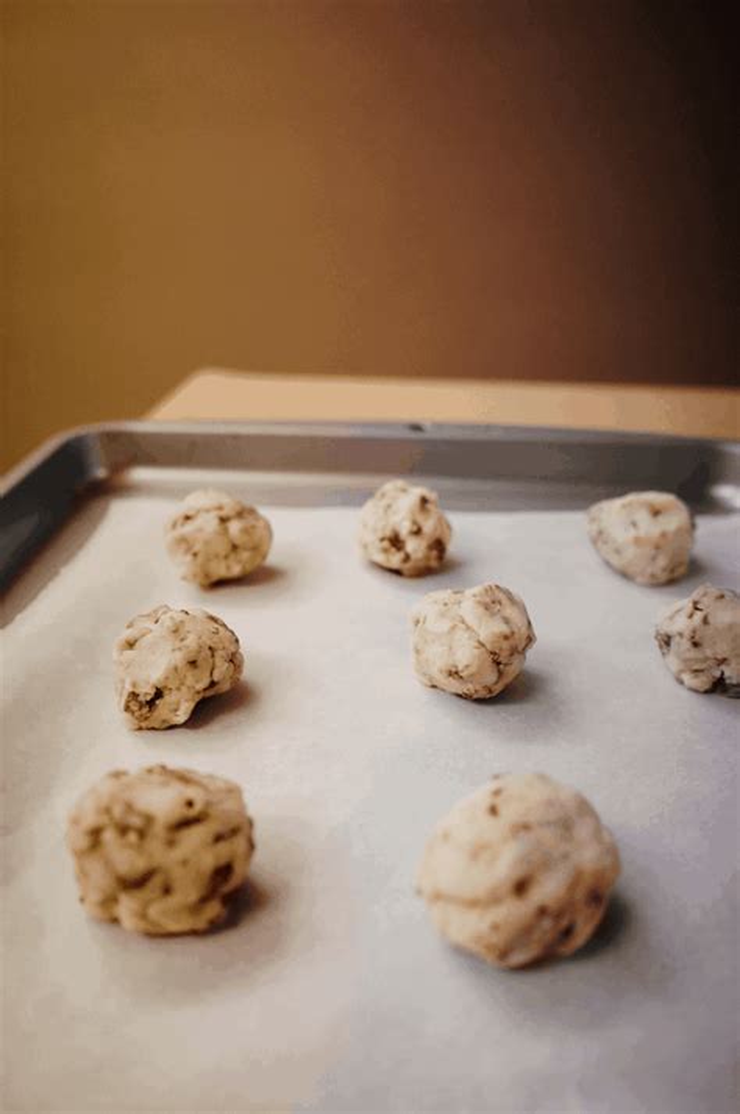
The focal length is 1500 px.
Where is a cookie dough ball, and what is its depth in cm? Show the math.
Pixel: (519, 871)
Edge pixels: (434, 922), (600, 821)
Span in the image = √((600 - 434)² + (922 - 821)²) = 194 px
Physical span ≈ 4.1 cm
Distance = focal length × physical span / span in the image = 1500 × 4.1 / 194 = 31.7 cm
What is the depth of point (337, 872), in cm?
34.3
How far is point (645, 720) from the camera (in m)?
0.388
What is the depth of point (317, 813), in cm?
35.8
